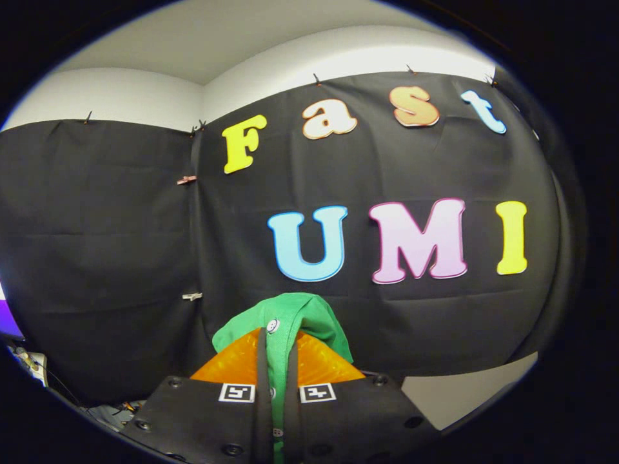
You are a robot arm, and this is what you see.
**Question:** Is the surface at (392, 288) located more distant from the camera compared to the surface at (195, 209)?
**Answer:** no

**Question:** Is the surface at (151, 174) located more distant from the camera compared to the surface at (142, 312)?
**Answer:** yes

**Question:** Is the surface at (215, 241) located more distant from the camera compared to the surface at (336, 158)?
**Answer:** yes

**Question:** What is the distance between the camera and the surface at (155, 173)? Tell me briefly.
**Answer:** Roughly 88.9 cm from the viewpoint.

